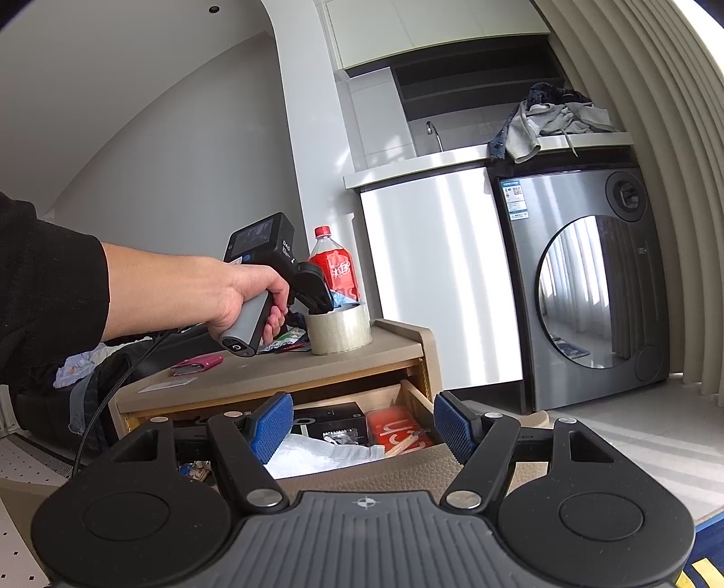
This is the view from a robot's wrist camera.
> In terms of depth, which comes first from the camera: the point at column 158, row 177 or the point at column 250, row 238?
the point at column 250, row 238
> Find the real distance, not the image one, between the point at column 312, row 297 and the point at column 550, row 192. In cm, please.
about 89.8 cm
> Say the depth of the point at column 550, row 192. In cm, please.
about 89.9 cm
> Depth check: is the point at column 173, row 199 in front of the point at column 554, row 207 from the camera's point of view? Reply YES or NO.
NO
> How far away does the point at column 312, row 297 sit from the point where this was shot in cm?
about 42.5 cm
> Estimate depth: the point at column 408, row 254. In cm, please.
about 110.9 cm
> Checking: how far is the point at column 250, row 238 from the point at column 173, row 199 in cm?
about 222.9 cm
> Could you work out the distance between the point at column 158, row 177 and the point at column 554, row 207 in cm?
about 258.4 cm
